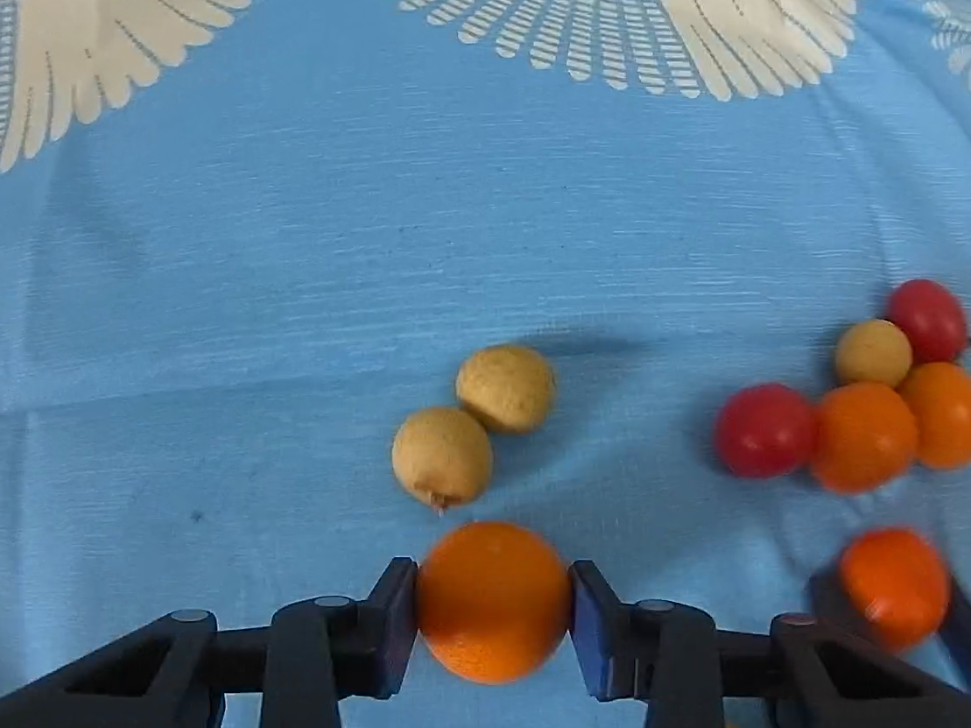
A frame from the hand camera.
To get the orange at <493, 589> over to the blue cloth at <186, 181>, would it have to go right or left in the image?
left
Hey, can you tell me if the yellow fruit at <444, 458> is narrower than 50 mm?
Yes.
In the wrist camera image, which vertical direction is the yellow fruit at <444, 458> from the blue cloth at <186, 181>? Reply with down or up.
down
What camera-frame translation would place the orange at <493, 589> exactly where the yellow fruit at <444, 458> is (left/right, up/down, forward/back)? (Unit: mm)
12 to the left / 24 up / 36 forward
